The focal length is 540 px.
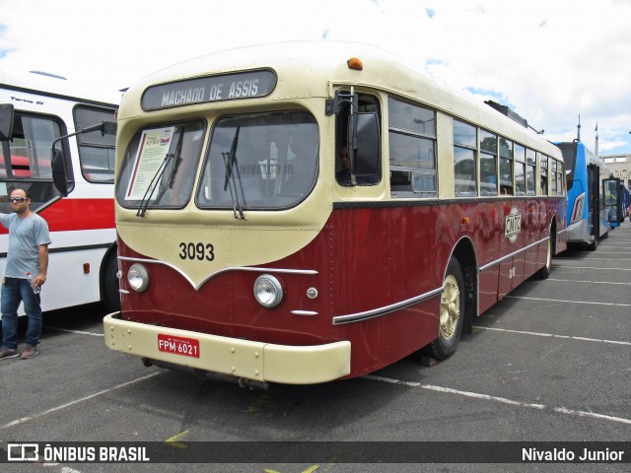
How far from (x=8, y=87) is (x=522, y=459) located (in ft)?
20.7

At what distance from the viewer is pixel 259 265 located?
12.6 ft

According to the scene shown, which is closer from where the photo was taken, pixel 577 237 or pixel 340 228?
pixel 340 228

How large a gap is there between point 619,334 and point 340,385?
387cm

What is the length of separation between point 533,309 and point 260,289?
5.61 metres

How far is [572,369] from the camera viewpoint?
17.3 ft

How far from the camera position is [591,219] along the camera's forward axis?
16.4 metres

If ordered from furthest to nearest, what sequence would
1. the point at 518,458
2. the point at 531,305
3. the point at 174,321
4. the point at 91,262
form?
the point at 531,305 → the point at 91,262 → the point at 174,321 → the point at 518,458

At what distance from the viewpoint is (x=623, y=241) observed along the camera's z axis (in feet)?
68.9

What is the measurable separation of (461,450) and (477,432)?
335 millimetres

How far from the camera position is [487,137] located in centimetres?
652

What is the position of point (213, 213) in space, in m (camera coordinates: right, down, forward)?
(-0.76, -0.17, 4.01)

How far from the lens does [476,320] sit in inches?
291

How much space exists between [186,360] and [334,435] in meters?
1.21

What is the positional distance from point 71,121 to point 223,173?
3815 millimetres

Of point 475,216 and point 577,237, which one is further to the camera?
point 577,237

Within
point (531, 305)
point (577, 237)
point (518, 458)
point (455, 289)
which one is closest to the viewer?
point (518, 458)

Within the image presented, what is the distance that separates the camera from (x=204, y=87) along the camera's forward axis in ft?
13.5

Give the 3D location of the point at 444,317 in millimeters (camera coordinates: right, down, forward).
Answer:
(1294, 818, 5387)

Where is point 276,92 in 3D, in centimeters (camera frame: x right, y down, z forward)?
(-27, -102, 378)

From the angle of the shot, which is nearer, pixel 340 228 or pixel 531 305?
pixel 340 228

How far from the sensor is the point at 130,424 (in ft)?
13.4

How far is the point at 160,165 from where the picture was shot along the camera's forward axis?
443 centimetres
